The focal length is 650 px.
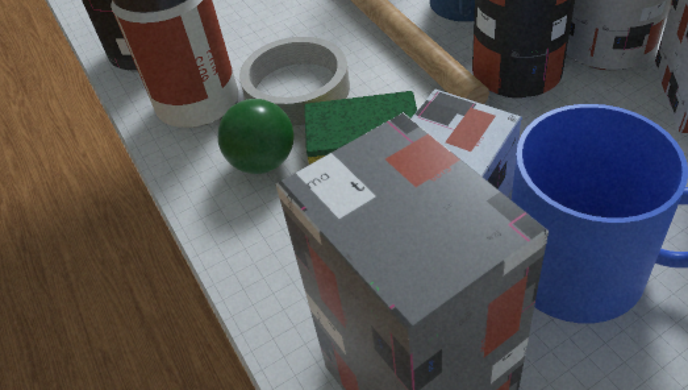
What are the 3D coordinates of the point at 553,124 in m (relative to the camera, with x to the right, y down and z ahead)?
(0.126, -0.042, 0.386)

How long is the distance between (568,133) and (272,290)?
0.215 meters

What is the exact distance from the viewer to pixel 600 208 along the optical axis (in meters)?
0.438

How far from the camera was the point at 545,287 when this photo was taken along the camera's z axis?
385mm

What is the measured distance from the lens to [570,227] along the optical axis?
1.103 ft

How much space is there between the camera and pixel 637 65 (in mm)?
539

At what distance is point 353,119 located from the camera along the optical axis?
0.504m

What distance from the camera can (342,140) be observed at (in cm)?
49.0

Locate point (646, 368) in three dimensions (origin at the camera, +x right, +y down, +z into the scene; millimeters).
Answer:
(175, 100, 373)

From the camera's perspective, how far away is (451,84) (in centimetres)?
52.8

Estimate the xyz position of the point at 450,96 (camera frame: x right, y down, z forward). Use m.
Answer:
(0.073, -0.067, 0.441)

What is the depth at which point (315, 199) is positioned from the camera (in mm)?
267

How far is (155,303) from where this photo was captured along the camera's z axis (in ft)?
3.956
